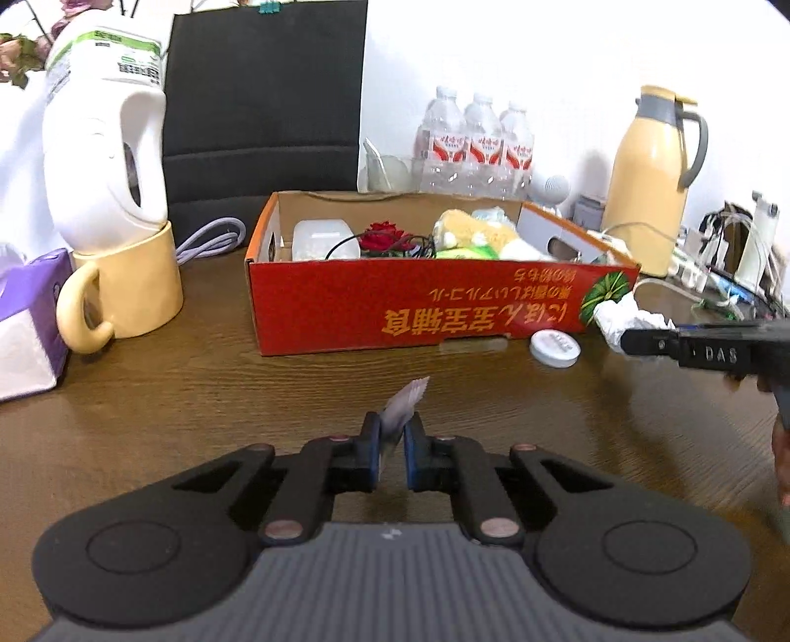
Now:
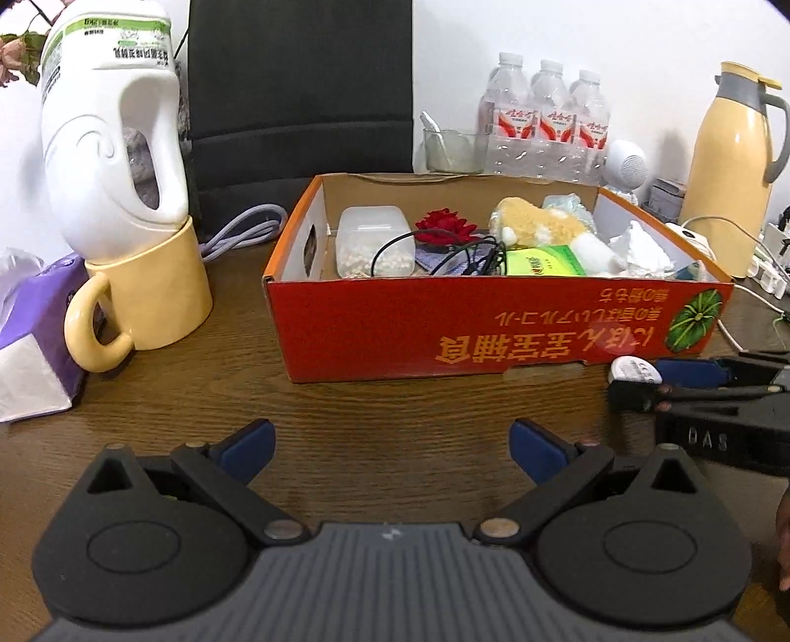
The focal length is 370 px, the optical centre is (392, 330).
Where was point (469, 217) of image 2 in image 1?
[406, 228]
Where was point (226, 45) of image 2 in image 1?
[199, 71]
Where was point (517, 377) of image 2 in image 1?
[451, 348]
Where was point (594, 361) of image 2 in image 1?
[515, 335]
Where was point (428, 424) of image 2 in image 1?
[379, 382]
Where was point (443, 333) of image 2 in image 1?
[387, 307]
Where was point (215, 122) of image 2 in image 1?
[184, 141]
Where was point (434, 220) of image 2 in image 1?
[375, 231]
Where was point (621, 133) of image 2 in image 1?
[545, 158]
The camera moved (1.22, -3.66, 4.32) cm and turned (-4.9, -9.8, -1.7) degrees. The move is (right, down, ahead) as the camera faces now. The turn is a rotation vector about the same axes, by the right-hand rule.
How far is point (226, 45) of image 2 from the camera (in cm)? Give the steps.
Match in image 1: (199, 71)
Lens distortion: too large to triangulate
Depth ~ 27.7 cm
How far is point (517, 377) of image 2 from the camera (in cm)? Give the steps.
Match in image 1: (451, 348)
Lens distortion: small
With the camera's turn undone = (451, 348) rotated by (4.9, 9.8, 1.7) degrees = (518, 319)
Shift in y = 319 - 377 = -58 px
Pixels from centre = 319 - 330 = -11 px
Depth = (focal length * move down - pixels from centre * move ahead) / shift = (370 * (-3.66) - (-11) * 4.32) / (-58) = (-1354.2 - (-47.52)) / (-58) = -1306.68 / (-58) = 22.5 cm
